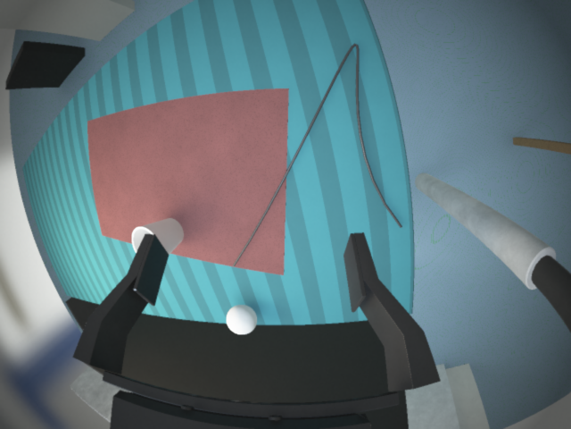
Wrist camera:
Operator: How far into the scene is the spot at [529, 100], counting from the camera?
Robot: 27.4 inches
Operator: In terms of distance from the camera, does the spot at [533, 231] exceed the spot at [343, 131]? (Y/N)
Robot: Y
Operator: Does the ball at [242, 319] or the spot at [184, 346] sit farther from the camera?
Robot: the spot at [184, 346]
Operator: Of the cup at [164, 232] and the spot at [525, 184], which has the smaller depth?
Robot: the cup at [164, 232]
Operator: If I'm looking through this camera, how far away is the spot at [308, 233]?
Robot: 14.0 inches
